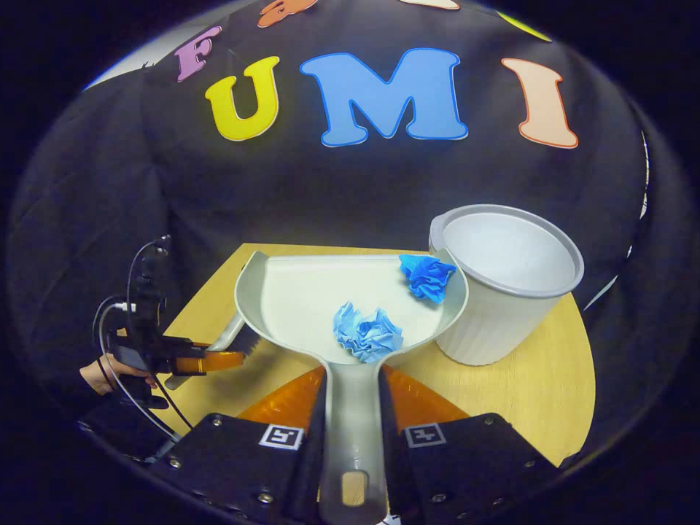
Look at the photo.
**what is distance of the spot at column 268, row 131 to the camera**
I'd estimate 49.8 cm.

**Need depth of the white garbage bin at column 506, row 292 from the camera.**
Around 19.1 cm.

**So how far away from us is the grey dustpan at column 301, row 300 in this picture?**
I'd say 19.6 cm.

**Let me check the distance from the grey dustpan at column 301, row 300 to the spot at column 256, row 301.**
Just about 3.9 cm.

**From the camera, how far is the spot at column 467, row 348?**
Depth: 29.1 cm.

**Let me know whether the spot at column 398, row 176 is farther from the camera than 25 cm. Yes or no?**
Yes.

